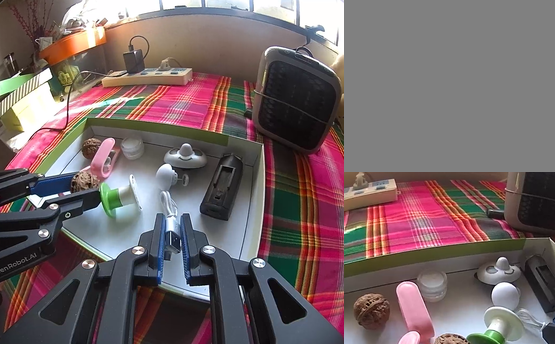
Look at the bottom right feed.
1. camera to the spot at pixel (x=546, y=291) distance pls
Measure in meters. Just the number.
0.170
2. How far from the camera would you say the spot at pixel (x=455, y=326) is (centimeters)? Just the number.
15.4
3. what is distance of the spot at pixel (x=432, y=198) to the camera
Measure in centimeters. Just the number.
36.6
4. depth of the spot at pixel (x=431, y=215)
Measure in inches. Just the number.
12.1
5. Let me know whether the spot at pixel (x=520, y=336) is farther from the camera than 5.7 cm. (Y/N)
Y
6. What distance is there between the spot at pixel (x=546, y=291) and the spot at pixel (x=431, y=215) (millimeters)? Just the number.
206
